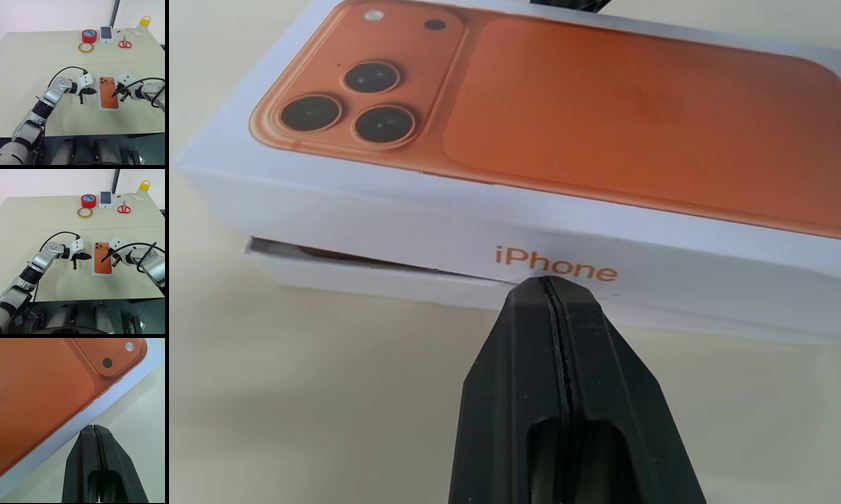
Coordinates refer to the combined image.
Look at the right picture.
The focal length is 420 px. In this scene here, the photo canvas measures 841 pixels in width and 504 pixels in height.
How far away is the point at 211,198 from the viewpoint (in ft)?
0.303

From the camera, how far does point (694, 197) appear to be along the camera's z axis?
91 mm

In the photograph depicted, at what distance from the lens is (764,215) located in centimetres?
9.0

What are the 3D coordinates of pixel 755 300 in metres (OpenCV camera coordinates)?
(0.058, 0.011, 0.095)

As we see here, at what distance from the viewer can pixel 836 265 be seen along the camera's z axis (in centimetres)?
8.4

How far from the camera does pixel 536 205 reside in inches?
3.34

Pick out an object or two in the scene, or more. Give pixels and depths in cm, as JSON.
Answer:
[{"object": "white box", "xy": [326, 262], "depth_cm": 10.7}, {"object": "printed lettering", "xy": [536, 259], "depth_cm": 9.3}]

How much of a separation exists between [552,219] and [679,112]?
53mm

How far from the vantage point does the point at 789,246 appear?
8.6 centimetres

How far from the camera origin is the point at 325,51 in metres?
0.113

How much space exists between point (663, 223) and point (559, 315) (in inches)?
1.23

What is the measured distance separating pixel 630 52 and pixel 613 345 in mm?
96

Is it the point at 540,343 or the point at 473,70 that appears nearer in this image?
the point at 540,343

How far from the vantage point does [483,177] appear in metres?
0.090

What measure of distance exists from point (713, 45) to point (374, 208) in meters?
0.117

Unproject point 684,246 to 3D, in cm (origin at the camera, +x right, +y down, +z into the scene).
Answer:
(3.6, -0.2, 8.3)
